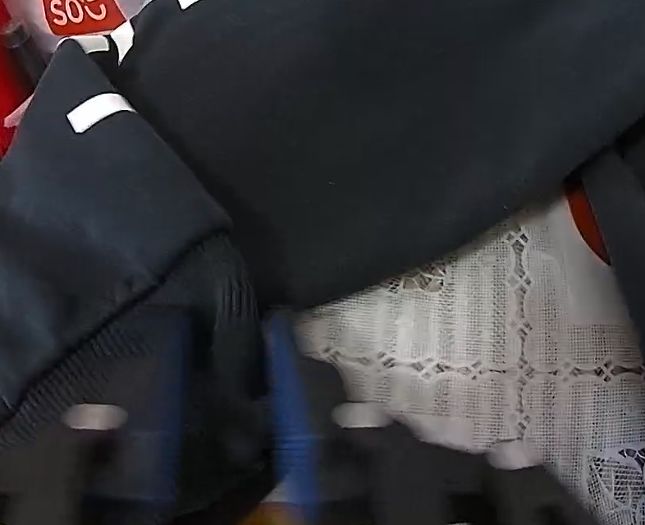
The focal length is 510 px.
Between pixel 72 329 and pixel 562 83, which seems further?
pixel 562 83

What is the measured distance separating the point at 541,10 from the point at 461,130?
7.4cm

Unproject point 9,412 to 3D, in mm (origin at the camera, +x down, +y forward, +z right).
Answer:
(44, 112, -80)

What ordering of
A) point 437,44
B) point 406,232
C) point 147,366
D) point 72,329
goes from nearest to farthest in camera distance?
point 147,366
point 72,329
point 406,232
point 437,44

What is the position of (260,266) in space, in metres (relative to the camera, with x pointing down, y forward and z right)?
(0.001, 0.137, -0.017)

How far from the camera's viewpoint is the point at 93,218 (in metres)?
0.13

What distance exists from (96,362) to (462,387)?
91mm

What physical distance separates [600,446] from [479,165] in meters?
0.09

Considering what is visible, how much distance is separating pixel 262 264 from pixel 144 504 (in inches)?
3.17

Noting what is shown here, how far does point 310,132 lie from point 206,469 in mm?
105

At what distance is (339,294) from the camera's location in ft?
0.44

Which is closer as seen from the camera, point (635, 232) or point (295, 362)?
point (295, 362)

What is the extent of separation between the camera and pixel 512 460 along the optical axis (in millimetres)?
79

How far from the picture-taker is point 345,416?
86mm

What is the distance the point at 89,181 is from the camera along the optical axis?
0.431 feet

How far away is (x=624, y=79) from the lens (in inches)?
5.63

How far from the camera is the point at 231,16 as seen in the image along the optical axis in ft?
0.63

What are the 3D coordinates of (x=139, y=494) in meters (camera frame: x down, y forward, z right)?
(0.036, 0.067, -0.026)

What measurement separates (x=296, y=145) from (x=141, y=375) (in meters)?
0.09

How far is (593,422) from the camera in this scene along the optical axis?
11.5 cm

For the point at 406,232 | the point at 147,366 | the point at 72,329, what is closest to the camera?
the point at 147,366

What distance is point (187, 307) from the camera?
118 millimetres

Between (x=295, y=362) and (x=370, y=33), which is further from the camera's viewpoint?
(x=370, y=33)
